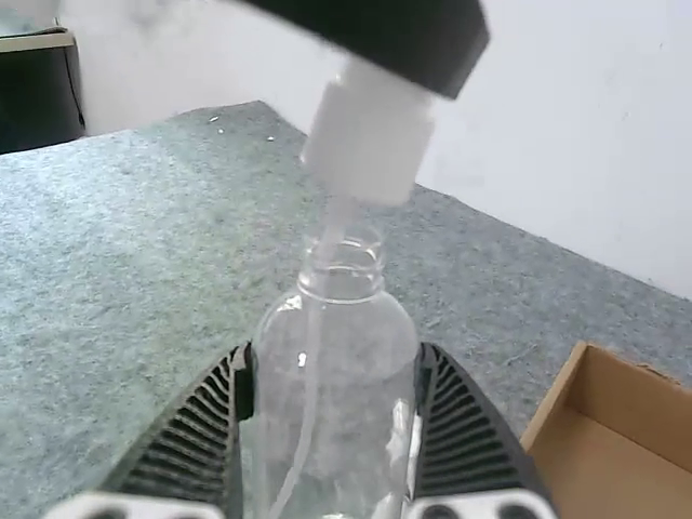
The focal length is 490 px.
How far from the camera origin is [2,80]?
112.1 centimetres

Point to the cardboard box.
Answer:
[621, 428]

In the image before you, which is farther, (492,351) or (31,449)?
(492,351)

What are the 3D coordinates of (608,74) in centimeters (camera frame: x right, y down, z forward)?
(24.1, -17.8, 46.7)

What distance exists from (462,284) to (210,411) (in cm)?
37.9

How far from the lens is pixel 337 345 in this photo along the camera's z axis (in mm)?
114

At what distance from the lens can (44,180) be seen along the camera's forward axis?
1.568 feet

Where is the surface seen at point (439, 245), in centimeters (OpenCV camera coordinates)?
(8.7, -1.5, 50.6)

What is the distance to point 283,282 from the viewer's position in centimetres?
39.0

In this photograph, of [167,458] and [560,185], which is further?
[560,185]

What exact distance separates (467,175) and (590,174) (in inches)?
5.56

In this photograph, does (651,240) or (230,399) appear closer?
(230,399)

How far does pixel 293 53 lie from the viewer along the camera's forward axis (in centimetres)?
68.1

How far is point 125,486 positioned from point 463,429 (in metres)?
0.06

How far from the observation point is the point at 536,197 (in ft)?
1.81

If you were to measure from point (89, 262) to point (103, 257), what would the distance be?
11 millimetres

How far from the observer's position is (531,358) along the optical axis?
0.39 m

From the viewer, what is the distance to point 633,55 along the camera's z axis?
44.8 centimetres
